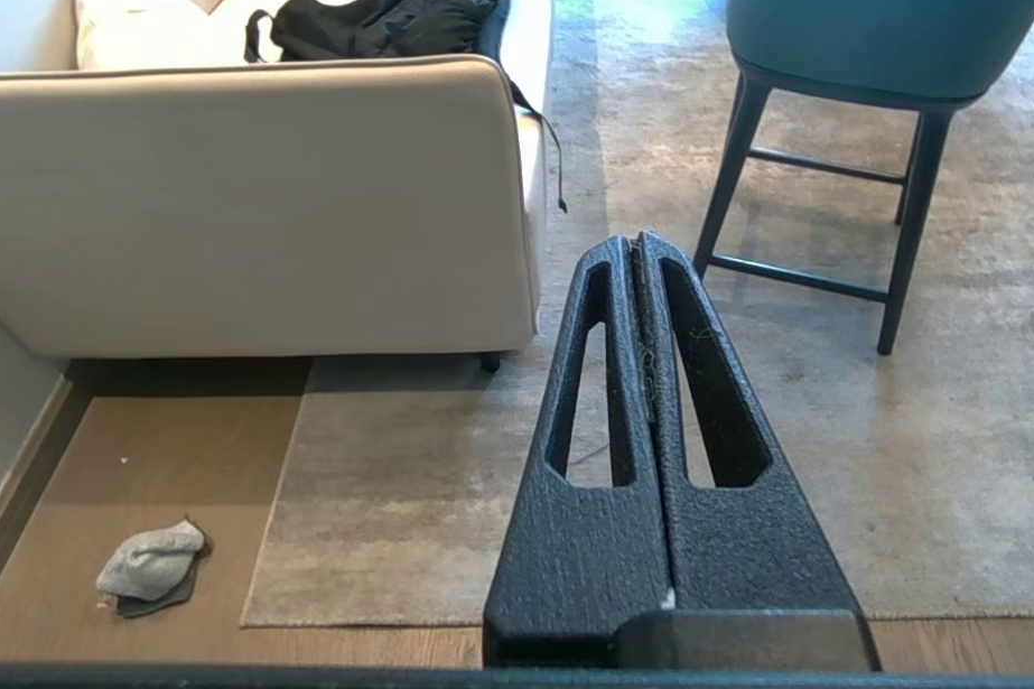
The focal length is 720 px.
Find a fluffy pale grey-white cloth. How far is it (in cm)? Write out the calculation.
Location: (150, 564)
Opposite edges: (129, 539), (174, 585)
Size in the image = sqrt((174 - 129)^2 + (585 - 539)^2) = 64 px
Physical size ≈ 9.6 cm
Distance = focal length * physical size / size in the image = 720 * 9.6 / 64 = 108.0 cm
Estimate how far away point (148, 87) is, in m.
0.803
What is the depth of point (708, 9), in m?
2.131
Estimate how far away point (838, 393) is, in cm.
127.0
